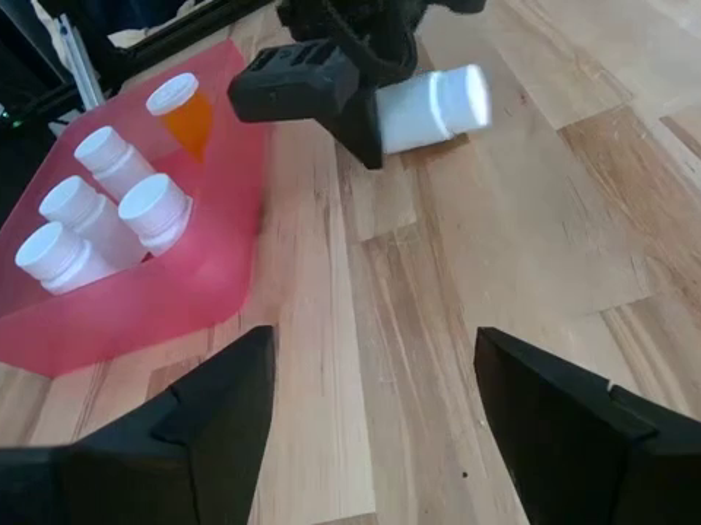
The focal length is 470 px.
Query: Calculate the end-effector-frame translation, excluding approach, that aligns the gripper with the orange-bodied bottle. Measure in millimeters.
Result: 135 mm left, 44 mm up.
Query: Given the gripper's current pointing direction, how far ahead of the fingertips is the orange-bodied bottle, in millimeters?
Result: Around 289 mm.
